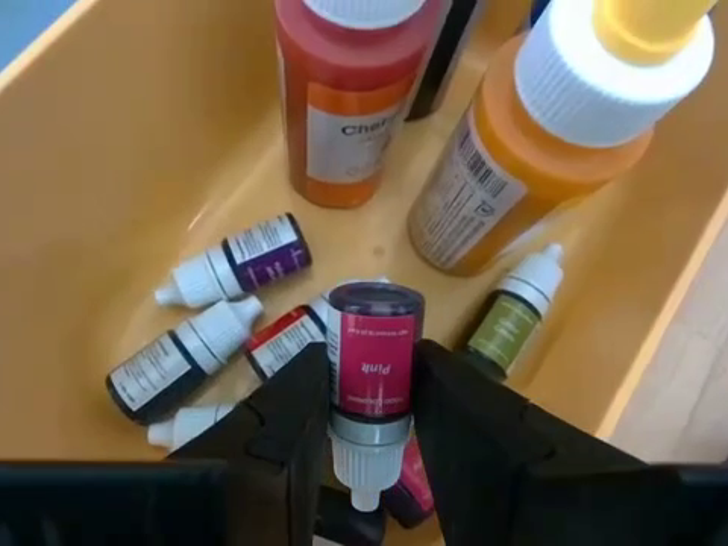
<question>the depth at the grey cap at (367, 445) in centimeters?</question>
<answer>9.5 cm</answer>
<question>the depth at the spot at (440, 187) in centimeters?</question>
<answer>12.8 cm</answer>
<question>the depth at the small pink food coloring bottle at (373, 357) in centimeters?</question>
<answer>9.0 cm</answer>
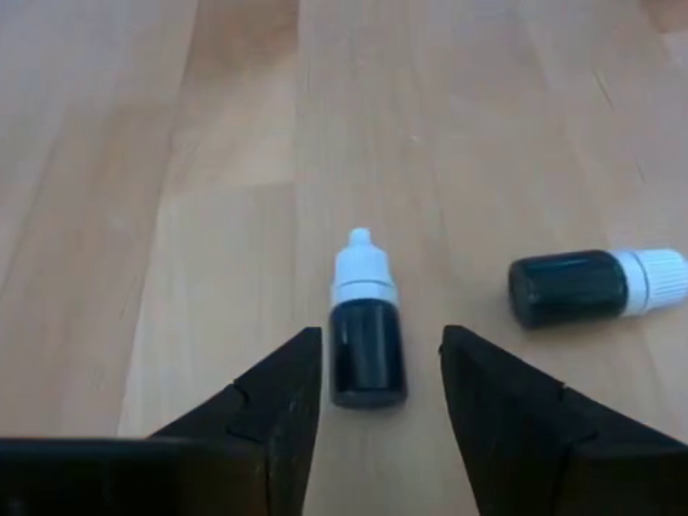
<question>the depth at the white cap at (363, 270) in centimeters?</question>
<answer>12.0 cm</answer>
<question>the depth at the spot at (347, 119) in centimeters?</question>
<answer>16.9 cm</answer>
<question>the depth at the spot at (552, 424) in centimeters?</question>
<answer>6.0 cm</answer>
